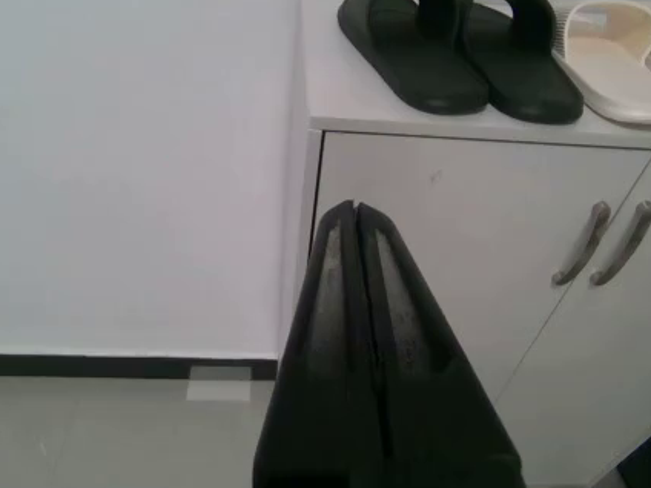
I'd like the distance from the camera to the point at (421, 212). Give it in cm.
33.7
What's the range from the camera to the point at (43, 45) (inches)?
18.9
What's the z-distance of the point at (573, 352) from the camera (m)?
0.465
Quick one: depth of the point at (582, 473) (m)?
0.661
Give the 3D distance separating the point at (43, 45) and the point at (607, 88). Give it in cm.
49.4
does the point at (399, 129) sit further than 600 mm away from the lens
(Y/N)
N
